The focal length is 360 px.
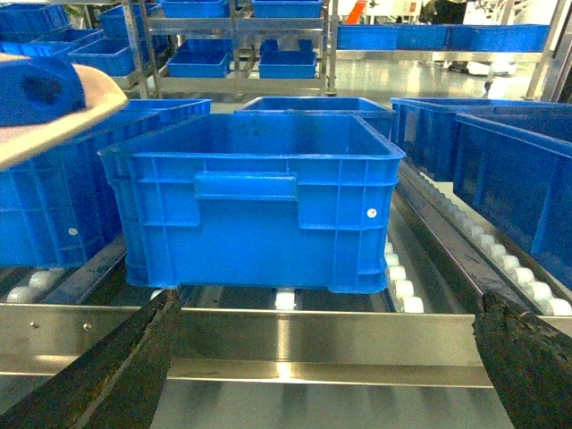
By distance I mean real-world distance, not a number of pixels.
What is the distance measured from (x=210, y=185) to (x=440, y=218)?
428 mm

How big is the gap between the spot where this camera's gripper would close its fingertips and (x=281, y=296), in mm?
327

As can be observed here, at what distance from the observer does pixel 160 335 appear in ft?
0.281

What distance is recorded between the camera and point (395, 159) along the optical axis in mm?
357

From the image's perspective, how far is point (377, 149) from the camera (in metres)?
0.457

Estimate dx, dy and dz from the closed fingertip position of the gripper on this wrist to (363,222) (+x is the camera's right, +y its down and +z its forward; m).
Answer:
(0.067, -0.023, 0.284)

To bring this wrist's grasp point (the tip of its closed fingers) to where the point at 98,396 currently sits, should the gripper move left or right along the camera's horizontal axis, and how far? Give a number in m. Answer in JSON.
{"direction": "left", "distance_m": 0.045}

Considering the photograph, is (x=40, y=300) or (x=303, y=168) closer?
(x=303, y=168)

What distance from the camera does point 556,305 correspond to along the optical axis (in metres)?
0.412

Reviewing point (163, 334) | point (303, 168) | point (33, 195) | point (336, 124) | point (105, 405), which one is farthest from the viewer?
point (336, 124)

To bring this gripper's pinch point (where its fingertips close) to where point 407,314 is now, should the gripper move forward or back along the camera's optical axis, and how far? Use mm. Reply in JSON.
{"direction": "forward", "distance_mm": 273}

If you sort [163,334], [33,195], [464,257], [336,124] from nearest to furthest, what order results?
[163,334]
[33,195]
[464,257]
[336,124]

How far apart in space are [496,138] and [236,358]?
22.07 inches

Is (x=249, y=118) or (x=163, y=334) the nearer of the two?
(x=163, y=334)

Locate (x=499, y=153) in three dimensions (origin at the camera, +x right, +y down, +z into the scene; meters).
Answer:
(0.358, -0.120, 0.615)

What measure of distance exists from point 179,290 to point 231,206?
0.134 m

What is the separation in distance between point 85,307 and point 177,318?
0.329 metres

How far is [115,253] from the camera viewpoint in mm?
468

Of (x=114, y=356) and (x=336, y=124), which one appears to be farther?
(x=336, y=124)

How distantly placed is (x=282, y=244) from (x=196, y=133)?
1.209 feet

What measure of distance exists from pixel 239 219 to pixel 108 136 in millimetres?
276

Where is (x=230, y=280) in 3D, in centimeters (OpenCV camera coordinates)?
(-7.4, 6.9, 42.3)

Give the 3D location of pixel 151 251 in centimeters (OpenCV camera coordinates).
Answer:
(-16.2, 3.4, 41.0)

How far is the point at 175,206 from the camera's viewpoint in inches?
15.15

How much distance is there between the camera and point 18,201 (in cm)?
42.3

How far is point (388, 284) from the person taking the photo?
0.459m

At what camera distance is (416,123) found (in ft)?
3.293
